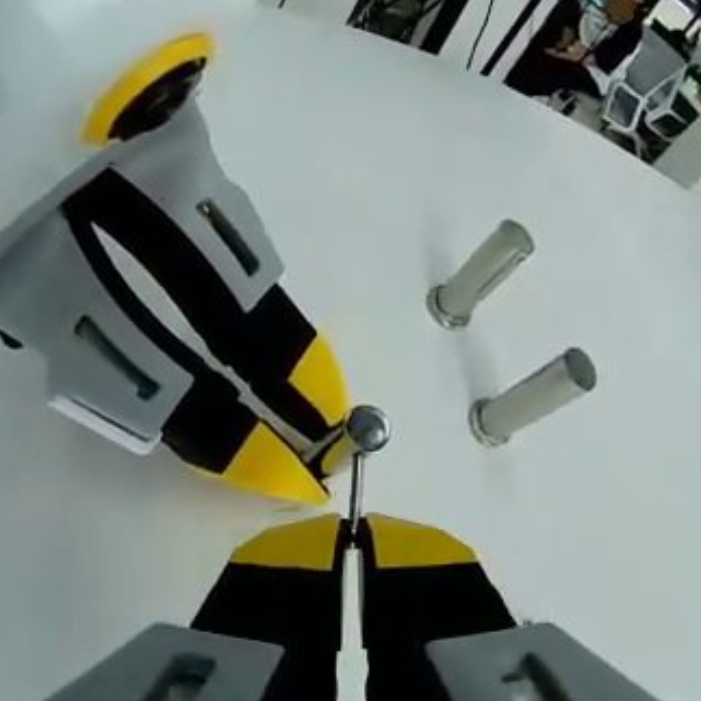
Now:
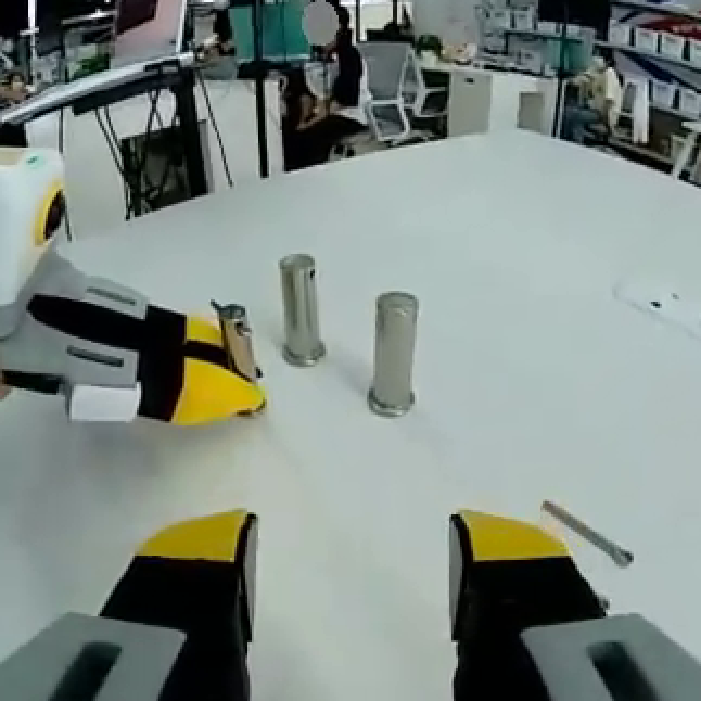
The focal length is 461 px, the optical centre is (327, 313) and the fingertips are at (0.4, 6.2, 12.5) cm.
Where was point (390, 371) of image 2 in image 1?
[513, 410]
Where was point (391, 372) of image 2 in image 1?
[514, 412]
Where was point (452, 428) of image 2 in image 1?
[522, 488]
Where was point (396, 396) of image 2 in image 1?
[498, 429]
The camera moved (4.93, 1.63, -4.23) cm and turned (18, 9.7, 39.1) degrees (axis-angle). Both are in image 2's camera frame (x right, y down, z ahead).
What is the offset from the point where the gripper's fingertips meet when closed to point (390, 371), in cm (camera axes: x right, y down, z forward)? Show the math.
In image 1: (513, 410)
Lens distortion: too large to triangulate
Depth ≈ 22.5 cm
Right of the camera = (x - centre x) × depth / focal length = (390 - 327) × 22.5 / 461 = 3.1 cm
Down from the camera = (y - centre y) × depth / focal length = (371 - 313) × 22.5 / 461 = 2.8 cm
Offset = (right, down, depth) - fingertips = (3.1, 2.8, 22.5) - (0.4, 6.2, 12.5) = (2.7, -3.4, 10.0) cm
Would closing now pinch that exact spot? no
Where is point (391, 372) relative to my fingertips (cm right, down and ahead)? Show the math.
In image 1: (514, 412)
Lens distortion: too large to triangulate
Depth ≈ 22.5 cm
Right of the camera = (x - centre x) × depth / focal length = (391 - 327) × 22.5 / 461 = 3.1 cm
Down from the camera = (y - centre y) × depth / focal length = (372 - 313) × 22.5 / 461 = 2.9 cm
Offset = (right, down, depth) - fingertips = (3.1, 2.9, 22.5) - (0.4, 6.2, 12.5) = (2.7, -3.3, 10.0) cm
Would closing now pinch that exact spot? no
